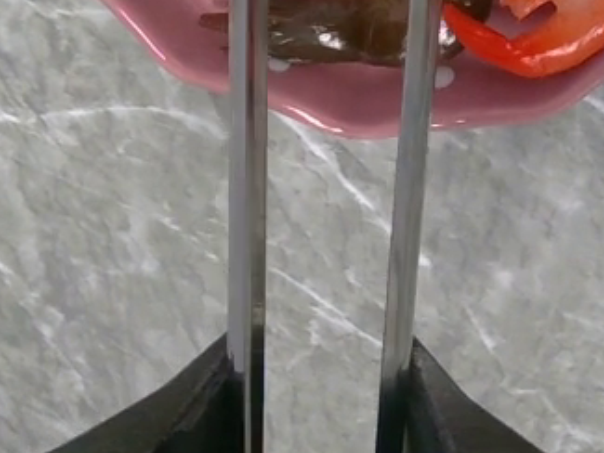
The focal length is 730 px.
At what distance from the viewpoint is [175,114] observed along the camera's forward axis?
24.1 centimetres

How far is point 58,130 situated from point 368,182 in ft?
0.357

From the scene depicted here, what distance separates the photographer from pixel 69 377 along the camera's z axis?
1.123 feet

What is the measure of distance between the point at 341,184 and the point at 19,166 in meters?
0.119

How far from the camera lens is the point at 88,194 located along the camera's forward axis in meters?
0.272

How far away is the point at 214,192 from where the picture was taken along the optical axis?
25.6 cm

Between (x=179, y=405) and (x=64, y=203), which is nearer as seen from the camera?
(x=179, y=405)

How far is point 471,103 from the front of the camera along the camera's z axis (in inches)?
7.41

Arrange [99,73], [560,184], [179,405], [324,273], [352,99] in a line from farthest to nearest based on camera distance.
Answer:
1. [324,273]
2. [99,73]
3. [560,184]
4. [352,99]
5. [179,405]

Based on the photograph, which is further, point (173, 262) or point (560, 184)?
point (173, 262)

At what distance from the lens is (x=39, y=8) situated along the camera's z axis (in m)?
0.232

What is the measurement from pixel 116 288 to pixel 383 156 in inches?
5.13

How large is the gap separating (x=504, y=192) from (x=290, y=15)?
87mm

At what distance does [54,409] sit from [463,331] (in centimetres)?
21.2

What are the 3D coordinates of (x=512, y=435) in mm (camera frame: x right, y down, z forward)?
(27, 27, 91)

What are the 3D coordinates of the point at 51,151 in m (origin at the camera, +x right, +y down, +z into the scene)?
(-0.088, -0.026, 0.265)

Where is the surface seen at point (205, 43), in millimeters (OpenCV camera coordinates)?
(-26, -49, 202)

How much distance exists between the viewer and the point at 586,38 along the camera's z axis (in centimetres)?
17.0

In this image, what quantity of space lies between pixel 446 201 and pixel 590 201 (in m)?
0.044

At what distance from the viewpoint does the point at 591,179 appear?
8.50 inches

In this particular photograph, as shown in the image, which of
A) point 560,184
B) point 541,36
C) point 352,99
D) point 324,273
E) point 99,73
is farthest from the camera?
point 324,273

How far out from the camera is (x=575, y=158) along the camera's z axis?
0.213 m

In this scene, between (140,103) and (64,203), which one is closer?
(140,103)
